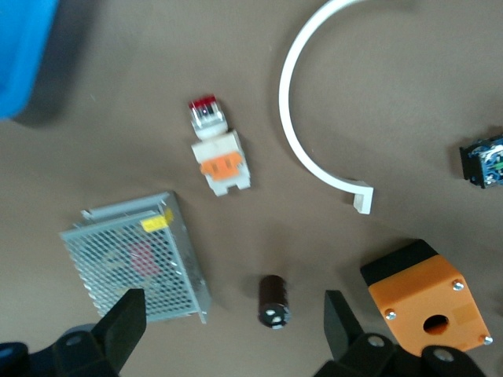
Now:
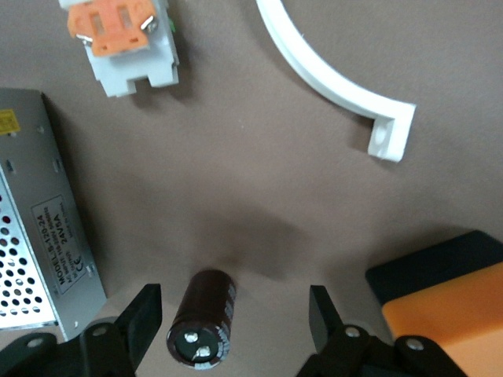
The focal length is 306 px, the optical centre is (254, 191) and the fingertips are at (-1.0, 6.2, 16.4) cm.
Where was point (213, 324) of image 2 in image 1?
[280, 304]
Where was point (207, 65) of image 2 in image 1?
[262, 169]
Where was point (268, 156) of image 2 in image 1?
[298, 212]
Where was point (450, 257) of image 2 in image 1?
[405, 256]
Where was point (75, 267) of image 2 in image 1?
[198, 282]
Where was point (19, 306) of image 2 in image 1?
[179, 305]
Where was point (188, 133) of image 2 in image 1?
[254, 204]
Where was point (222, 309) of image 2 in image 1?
[282, 297]
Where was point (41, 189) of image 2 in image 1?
[182, 244]
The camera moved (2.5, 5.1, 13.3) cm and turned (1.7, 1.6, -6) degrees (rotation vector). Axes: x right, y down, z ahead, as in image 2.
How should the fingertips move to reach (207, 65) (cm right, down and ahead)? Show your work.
In image 1: (262, 169)
Lens distortion: small
With the camera's turn undone = (262, 169) rotated by (-1.7, -1.6, 6) degrees = (255, 179)
Parallax in y = 179 - 65 = 114 px
Pixels from centre = 179 - 191 = -12 px
Depth = (focal length * move down - pixels from centre * move ahead) / parallax = (306 * 5.1 - (-12) * 13.3) / 114 = (1560.6 - (-159.6)) / 114 = 1720.2 / 114 = 15.1 cm
Right of the camera = (x - centre x) * depth / focal length = (207 - 254) * 15.1 / 306 = -2.3 cm
Down from the camera = (y - centre y) * depth / focal length = (65 - 191) * 15.1 / 306 = -6.2 cm
Offset = (right, down, depth) - fingertips = (-2.3, -6.2, 15.1) - (-1.0, 6.2, 16.4) = (-1.3, -12.4, -1.3) cm
If I closed now, would that point be between the fingertips? no
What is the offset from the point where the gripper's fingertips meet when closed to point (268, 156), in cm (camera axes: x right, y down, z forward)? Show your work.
In image 1: (298, 212)
Lens distortion: small
With the camera's turn undone = (298, 212) rotated by (-1.7, -1.6, 6) degrees = (287, 225)
Parallax in y = 225 - 156 = 69 px
Pixels from centre = 225 - 191 = 34 px
Depth = (focal length * move down - pixels from centre * move ahead) / parallax = (306 * 5.1 - 34 * 13.3) / 69 = (1560.6 - 452.2) / 69 = 1108.4 / 69 = 16.1 cm
Right of the camera = (x - centre x) * depth / focal length = (268 - 254) * 16.1 / 306 = 0.7 cm
Down from the camera = (y - centre y) * depth / focal length = (156 - 191) * 16.1 / 306 = -1.8 cm
Offset = (right, down, depth) - fingertips = (0.7, -1.8, 16.1) - (-1.0, 6.2, 16.4) = (1.7, -8.0, -0.3) cm
If I closed now, would that point be between the fingertips? no
